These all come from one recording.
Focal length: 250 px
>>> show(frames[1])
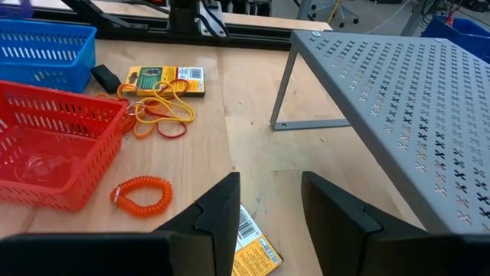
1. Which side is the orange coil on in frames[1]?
Left
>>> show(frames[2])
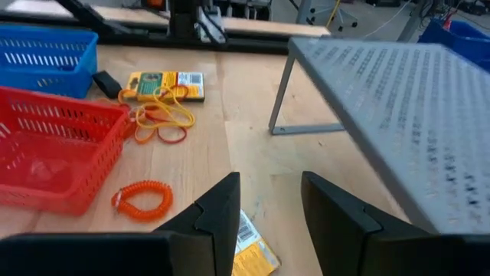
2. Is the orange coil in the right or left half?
Left
